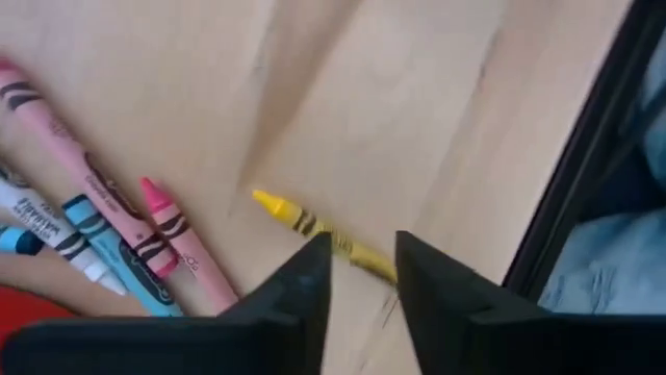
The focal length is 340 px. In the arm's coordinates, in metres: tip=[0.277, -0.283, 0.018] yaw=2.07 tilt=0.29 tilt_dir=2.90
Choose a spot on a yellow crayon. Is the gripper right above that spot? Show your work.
Yellow crayon: pixel (366, 258)
Where the gripper would land: (345, 226)
Error right in the picture ~ 0.009 m
Error up in the picture ~ -0.014 m
Picture right, in the arm's axes = (cos(yaw), sin(yaw)) = (cos(2.07), sin(2.07)) = (-0.479, 0.878)
Picture up, in the arm's axes = (-sin(yaw), cos(yaw)) = (-0.878, -0.479)
Move = error right * picture right + error up * picture up = 0.009 * (-0.479, 0.878) + (-0.014) * (-0.878, -0.479) = (0.008, 0.015) m
Goal = tip + move = (0.277, -0.283) + (0.008, 0.015) = (0.285, -0.268) m
Distance to move = sqrt(0.008**2 + 0.015**2) = 0.017 m
Lined up (within 0.02 m)? 0.017 < 0.02, so yes
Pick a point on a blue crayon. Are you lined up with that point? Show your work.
Blue crayon: pixel (91, 223)
Where the gripper would land: (345, 226)
Error right in the picture ~ -0.090 m
Error up in the picture ~ 0.008 m
Picture right, in the arm's axes = (cos(yaw), sin(yaw)) = (cos(2.07), sin(2.07)) = (-0.479, 0.878)
Picture up, in the arm's axes = (-sin(yaw), cos(yaw)) = (-0.878, -0.479)
Move = error right * picture right + error up * picture up = -0.090 * (-0.479, 0.878) + 0.008 * (-0.878, -0.479) = (0.036, -0.083) m
Goal = tip + move = (0.277, -0.283) + (0.036, -0.083) = (0.313, -0.366) m
Distance to move = sqrt(0.036**2 + (-0.083)**2) = 0.090 m
Lined up (within 0.02 m)? 0.090 >= 0.02, so no
